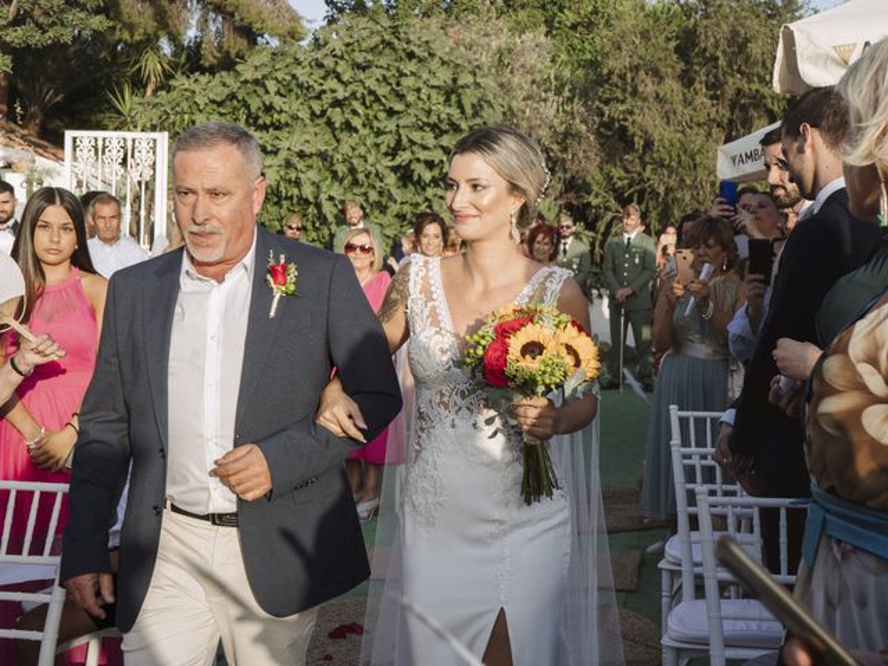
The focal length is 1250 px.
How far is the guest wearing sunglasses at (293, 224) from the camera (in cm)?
1564.1
